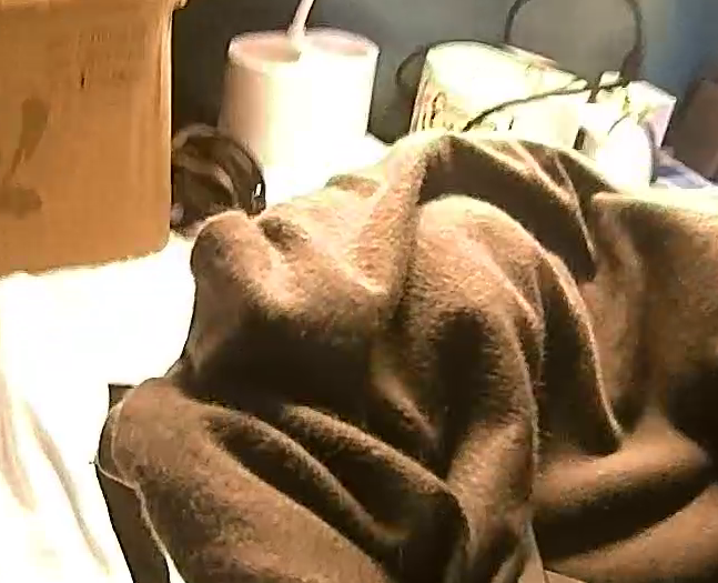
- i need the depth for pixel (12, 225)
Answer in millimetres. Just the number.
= 258
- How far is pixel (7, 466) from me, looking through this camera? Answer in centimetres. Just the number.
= 17.1
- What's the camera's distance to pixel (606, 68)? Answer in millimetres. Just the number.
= 401
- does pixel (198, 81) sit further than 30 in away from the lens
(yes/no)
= no
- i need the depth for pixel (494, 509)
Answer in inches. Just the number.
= 3.7
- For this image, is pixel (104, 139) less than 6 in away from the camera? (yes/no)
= no
